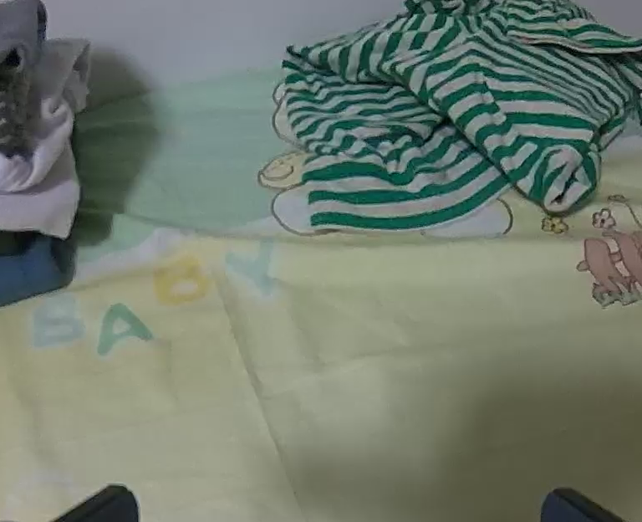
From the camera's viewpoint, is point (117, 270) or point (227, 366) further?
point (117, 270)

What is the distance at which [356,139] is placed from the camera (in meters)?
0.424

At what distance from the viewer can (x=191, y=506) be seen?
26.5cm

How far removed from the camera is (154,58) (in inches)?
20.98

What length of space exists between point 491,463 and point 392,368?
0.236 ft

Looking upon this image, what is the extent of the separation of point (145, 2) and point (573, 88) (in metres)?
0.358

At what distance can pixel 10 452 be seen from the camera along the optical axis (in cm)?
29.2

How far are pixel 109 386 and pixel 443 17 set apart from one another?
0.390m

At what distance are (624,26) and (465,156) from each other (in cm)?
34.0

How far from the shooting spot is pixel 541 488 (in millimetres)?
256

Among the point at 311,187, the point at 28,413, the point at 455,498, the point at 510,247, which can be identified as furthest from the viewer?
the point at 311,187

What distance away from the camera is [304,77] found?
1.759ft

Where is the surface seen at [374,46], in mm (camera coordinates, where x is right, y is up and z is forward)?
(43, 180, 496)

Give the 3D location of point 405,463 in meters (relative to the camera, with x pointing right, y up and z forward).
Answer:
(0.039, -0.092, 0.273)

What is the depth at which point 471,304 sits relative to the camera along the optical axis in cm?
34.0

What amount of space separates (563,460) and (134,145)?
0.403 meters

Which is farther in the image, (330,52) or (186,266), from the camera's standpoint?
(330,52)

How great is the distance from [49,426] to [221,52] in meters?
0.373

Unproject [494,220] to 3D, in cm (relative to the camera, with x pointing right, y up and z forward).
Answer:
(11.2, 2.8, 39.3)

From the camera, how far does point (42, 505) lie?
0.268m

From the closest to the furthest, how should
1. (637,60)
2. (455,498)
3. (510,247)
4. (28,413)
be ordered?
(455,498)
(28,413)
(510,247)
(637,60)

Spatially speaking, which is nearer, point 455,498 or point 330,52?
point 455,498

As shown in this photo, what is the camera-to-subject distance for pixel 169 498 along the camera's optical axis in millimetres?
269
